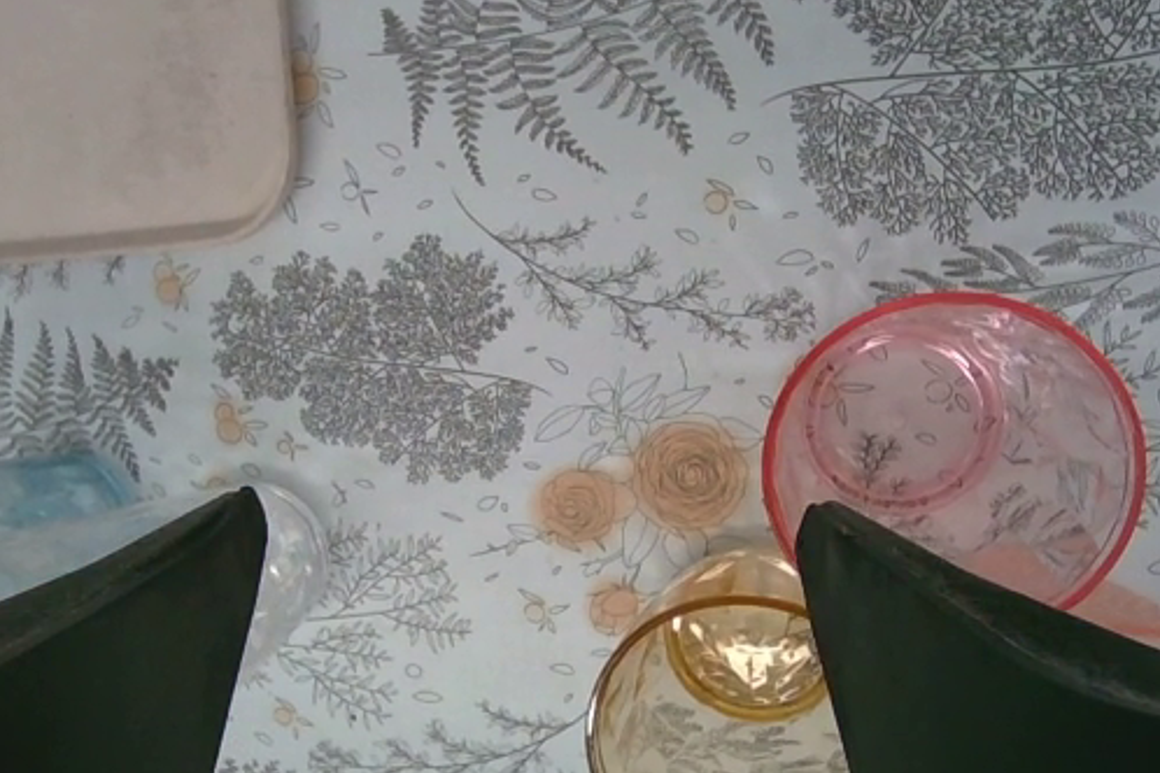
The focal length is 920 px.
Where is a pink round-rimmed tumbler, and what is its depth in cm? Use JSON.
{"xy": [963, 417], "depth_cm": 29.2}
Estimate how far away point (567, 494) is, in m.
0.329
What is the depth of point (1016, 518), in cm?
29.2
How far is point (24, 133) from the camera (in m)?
0.362
